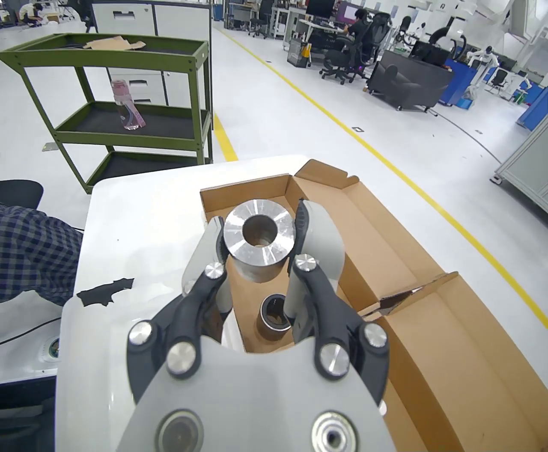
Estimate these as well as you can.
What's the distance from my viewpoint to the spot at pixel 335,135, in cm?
202.0 cm
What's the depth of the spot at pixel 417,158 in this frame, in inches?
74.9 in
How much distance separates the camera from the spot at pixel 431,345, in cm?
28.4 cm
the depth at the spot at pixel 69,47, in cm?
75.7 cm
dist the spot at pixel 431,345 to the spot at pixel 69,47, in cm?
147.1 cm
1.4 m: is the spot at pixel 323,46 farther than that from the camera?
yes
